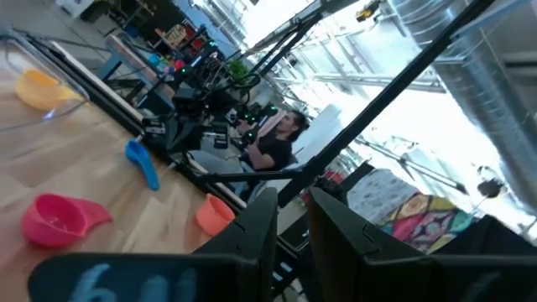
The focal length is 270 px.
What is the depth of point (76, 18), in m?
4.380
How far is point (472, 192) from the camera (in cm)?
372.5
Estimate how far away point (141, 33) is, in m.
4.089
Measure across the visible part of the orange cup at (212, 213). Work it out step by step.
True size ~ 8.3 cm
Endpoints: (200, 226), (224, 202)
Apparent size = sqrt((224 - 200)**2 + (226 - 202)**2) = 34 px
